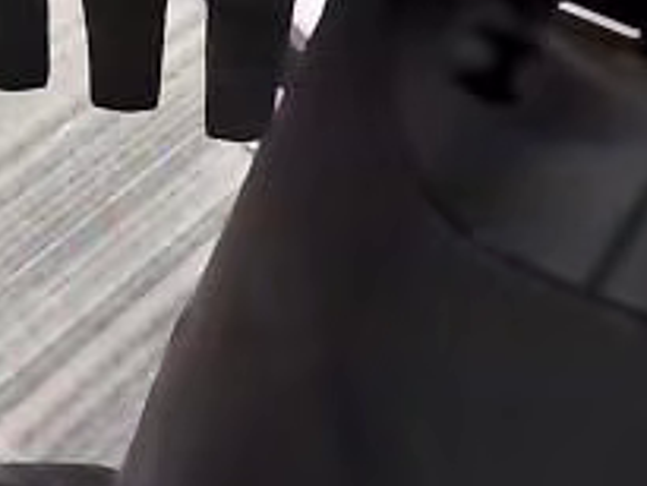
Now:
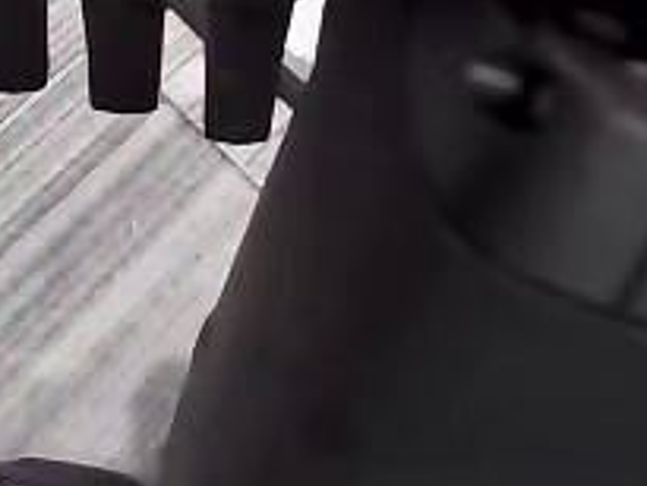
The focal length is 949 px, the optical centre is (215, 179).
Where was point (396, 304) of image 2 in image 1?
[371, 288]
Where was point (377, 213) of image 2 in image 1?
[354, 196]
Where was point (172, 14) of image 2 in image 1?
on the gripper
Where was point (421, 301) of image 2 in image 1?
[396, 285]
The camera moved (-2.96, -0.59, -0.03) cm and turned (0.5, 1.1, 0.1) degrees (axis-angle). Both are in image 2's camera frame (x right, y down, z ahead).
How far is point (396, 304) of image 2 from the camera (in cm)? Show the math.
Same point in image 1: (371, 288)
Lens distortion: small
With the camera's turn undone = (371, 288) rotated by (-0.5, -1.1, -0.1) degrees = (353, 296)
Disparity in x = 353 - 396 = -43 px
Pixels from centre = 353 - 215 = 138 px
Depth = (focal length * move right - pixels from centre * move ahead) / disparity = (949 * (-2.96) - 138 * (-0.03)) / (-43) = (-2809.04 - (-4.14)) / (-43) = -2804.9 / (-43) = 65.2 cm
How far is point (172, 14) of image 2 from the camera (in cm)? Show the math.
Same point in image 1: it moves with the camera, so can't triangulate
Depth ~ 12.6 cm
